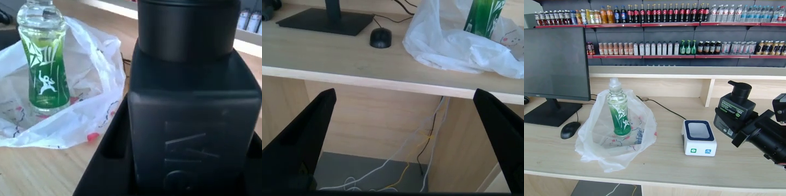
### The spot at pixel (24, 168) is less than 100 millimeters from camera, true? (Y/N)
N

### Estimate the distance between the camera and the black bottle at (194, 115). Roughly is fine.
About 57 millimeters

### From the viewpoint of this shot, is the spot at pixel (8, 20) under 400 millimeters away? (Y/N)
N

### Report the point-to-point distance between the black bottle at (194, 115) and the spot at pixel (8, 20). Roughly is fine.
About 972 millimeters

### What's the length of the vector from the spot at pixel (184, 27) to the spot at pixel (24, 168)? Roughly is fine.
About 320 millimeters

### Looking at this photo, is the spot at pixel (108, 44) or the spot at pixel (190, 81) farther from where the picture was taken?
The spot at pixel (108, 44)

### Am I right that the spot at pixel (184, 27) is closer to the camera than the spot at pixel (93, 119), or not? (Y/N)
Y

